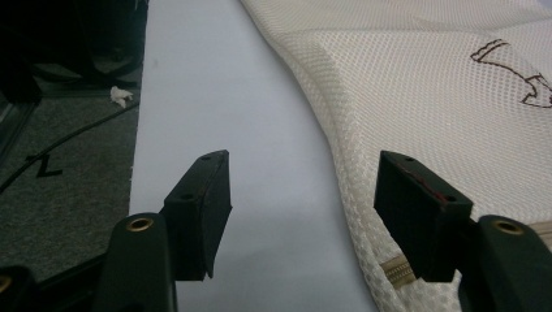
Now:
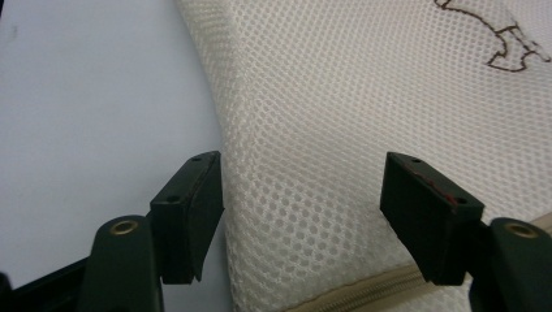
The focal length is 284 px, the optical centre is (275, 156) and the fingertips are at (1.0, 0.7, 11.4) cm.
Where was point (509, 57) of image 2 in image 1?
[540, 97]
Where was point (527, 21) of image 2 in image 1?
[549, 73]
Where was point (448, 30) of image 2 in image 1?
[485, 77]
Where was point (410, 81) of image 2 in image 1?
[461, 111]
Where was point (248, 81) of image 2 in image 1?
[345, 99]
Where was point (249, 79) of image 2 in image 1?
[346, 98]
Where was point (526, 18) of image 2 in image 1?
[548, 71]
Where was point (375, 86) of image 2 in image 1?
[435, 112]
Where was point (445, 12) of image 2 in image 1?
[481, 64]
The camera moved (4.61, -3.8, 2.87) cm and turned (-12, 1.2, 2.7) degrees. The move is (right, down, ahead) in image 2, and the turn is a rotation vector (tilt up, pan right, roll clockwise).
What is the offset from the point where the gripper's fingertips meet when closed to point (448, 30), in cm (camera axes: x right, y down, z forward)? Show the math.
In image 1: (485, 77)
Lens distortion: small
Without the rotation = (485, 77) rotated by (12, -1.2, -2.7) degrees = (488, -1)
Parallax in x = 488 - 448 = 40 px
Pixels from centre = 488 - 275 = 213 px
Depth = (focal length * move right - pixels from centre * move ahead) / parallax = (284 * 4.61 - 213 * 2.87) / 40 = (1309.24 - 611.31) / 40 = 697.93 / 40 = 17.4 cm
Right of the camera ≈ 10.7 cm
Down from the camera ≈ -7.9 cm
Offset = (right, down, depth) - fingertips = (10.7, -7.9, 17.4) - (1.0, 0.7, 11.4) = (9.7, -8.6, 6.0) cm
If I closed now, would that point be between the fingertips? no
